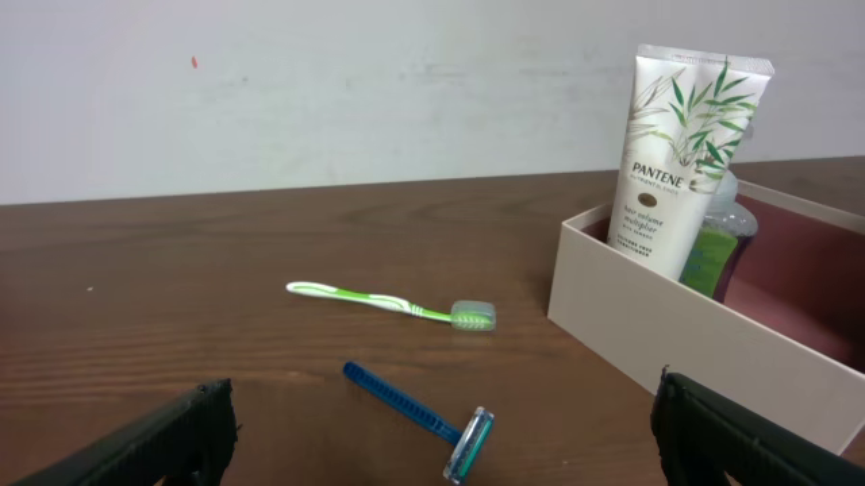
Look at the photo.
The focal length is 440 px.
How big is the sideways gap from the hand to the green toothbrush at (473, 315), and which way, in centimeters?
The lateral move that lines the hand up with the green toothbrush at (473, 315) is 3.1cm right.
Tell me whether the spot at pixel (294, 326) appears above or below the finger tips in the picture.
The spot at pixel (294, 326) appears above the finger tips in the picture.
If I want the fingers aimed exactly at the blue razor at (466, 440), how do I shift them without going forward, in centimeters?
To line the gripper up with the blue razor at (466, 440), it should move 1.9cm right and 14.6cm down.
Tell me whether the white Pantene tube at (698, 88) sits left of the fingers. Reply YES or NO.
NO
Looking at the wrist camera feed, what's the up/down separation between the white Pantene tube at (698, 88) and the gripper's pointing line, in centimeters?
In end-effector coordinates, the vertical delta from the gripper's pointing axis to the white Pantene tube at (698, 88) is 4.3cm up.
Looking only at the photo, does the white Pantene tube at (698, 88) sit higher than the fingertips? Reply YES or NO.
YES.
